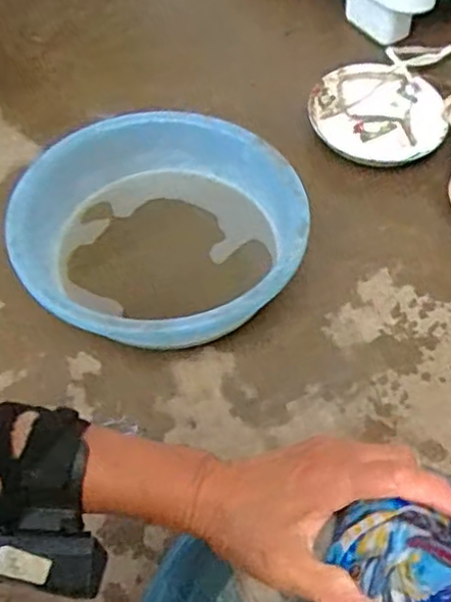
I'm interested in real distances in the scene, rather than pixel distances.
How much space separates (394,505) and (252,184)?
2.000 feet

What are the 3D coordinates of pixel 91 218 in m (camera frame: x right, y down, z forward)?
(-0.155, -0.092, 0.872)

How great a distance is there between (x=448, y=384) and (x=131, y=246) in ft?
1.36

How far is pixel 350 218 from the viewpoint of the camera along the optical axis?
913 mm

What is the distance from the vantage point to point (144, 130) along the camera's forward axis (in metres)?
0.88

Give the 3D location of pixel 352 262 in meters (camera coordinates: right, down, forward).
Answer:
(0.163, -0.046, 0.851)

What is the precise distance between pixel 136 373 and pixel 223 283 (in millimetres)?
159

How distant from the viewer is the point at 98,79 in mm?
1157

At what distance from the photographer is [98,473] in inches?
14.26

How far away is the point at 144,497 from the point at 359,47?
1.04m

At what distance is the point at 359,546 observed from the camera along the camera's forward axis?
31.8cm

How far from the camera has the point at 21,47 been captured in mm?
1181

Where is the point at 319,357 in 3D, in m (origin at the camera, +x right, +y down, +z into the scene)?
(0.109, 0.066, 0.759)

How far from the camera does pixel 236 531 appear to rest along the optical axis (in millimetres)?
343

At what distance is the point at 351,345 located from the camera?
0.77 m

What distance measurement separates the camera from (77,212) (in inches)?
34.61
